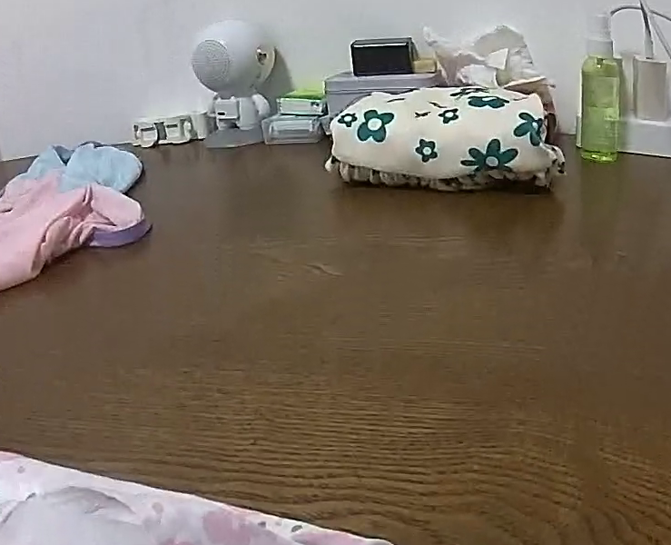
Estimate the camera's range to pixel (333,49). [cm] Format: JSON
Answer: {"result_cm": 68.2}
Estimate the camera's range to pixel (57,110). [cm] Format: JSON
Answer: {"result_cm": 82.6}
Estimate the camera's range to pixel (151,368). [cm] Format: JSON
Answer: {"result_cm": 28.4}
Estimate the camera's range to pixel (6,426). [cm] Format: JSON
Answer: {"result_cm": 25.4}
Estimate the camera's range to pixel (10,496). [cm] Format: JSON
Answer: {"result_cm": 17.5}
